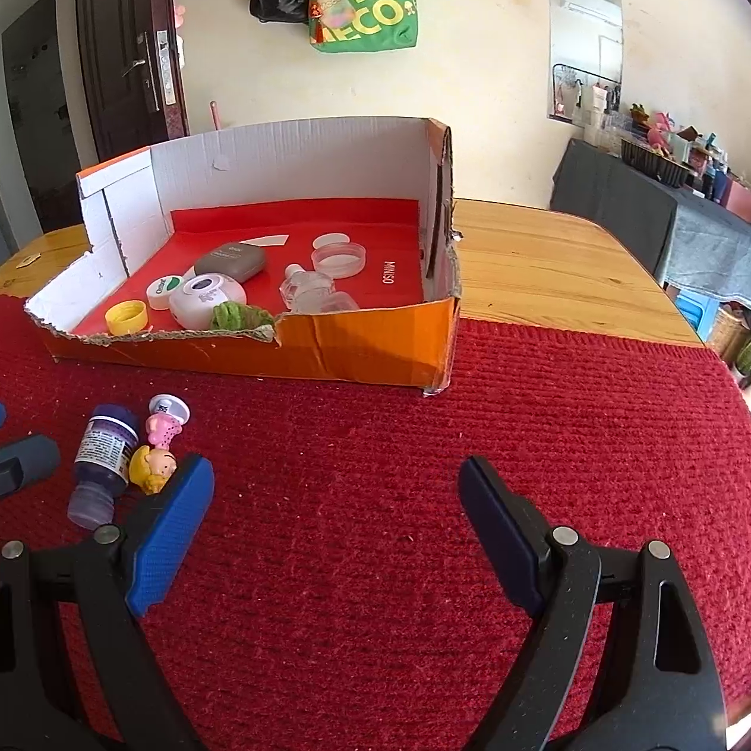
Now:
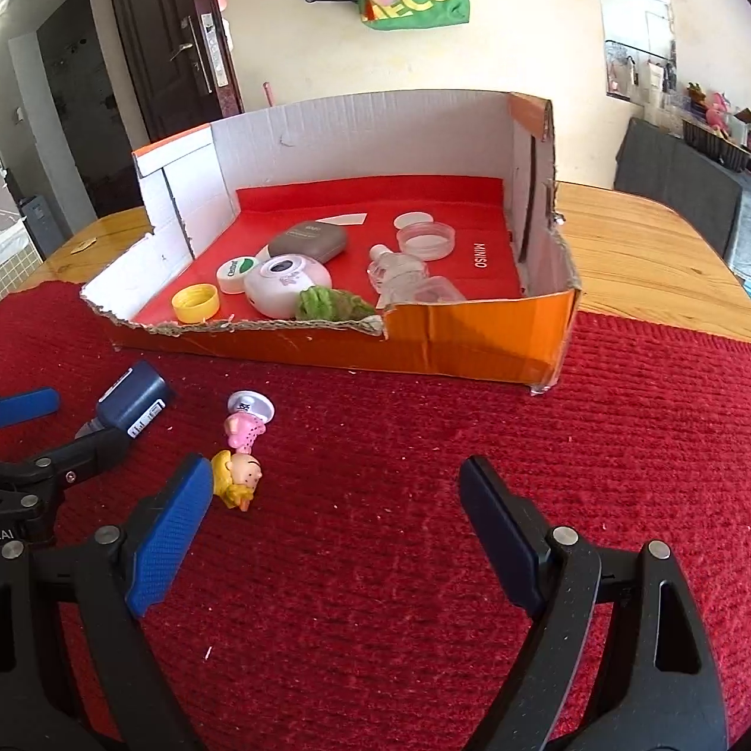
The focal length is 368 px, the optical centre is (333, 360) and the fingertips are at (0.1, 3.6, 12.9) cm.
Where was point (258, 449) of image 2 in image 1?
[175, 447]
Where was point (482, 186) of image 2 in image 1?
[399, 207]
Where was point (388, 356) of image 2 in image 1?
[286, 362]
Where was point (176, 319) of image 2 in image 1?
[107, 332]
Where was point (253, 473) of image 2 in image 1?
[168, 465]
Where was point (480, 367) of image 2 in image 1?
[372, 371]
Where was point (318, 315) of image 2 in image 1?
[227, 327]
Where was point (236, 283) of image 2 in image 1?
[163, 300]
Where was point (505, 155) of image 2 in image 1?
[421, 178]
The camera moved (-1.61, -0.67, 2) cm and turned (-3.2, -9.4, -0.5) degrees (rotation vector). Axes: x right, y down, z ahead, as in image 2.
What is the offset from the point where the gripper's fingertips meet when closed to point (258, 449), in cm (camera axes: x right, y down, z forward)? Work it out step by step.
In image 1: (175, 447)
Lens distortion: too large to triangulate
Depth ≈ 15.4 cm
Right of the camera ≈ -3.3 cm
Down from the camera ≈ 3.8 cm
From the fingertips = (right, down, depth) - fingertips = (-3.3, 3.8, 15.4) - (0.1, 3.6, 12.9) = (-3.4, 0.2, 2.5) cm
Is that point where the fingertips would close? no
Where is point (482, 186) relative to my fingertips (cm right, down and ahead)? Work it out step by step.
In image 1: (399, 207)
Lens distortion: too large to triangulate
Depth ≈ 26.6 cm
Right of the camera ≈ 12.6 cm
Down from the camera ≈ -14.7 cm
From the fingertips = (right, down, depth) - fingertips = (12.6, -14.7, 26.6) - (0.1, 3.6, 12.9) = (12.5, -18.3, 13.7) cm
Is that point where the fingertips would close? no
